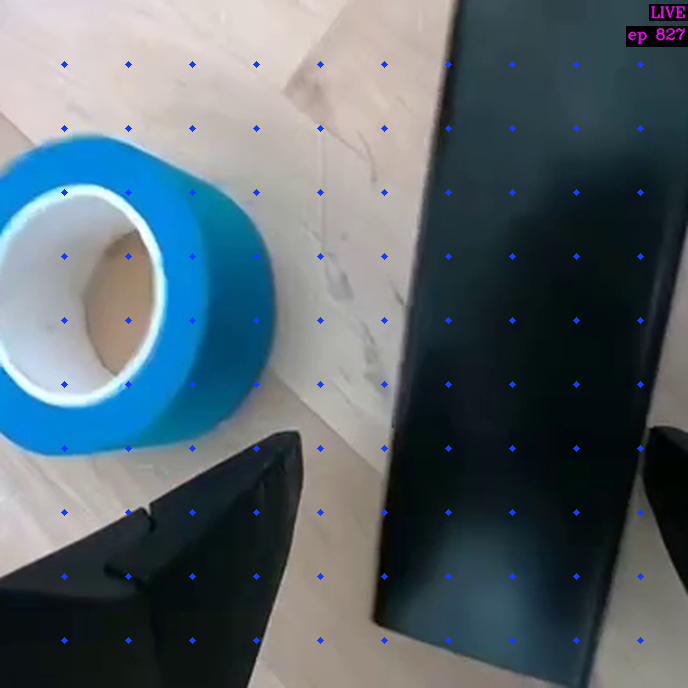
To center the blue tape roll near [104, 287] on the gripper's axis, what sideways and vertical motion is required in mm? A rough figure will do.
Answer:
77 millimeters left; 21 millimeters up.
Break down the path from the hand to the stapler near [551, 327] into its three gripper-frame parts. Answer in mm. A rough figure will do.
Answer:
10 millimeters right; 26 millimeters up; 8 millimeters back.
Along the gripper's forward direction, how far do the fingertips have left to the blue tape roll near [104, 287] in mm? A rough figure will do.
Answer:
34 millimeters.
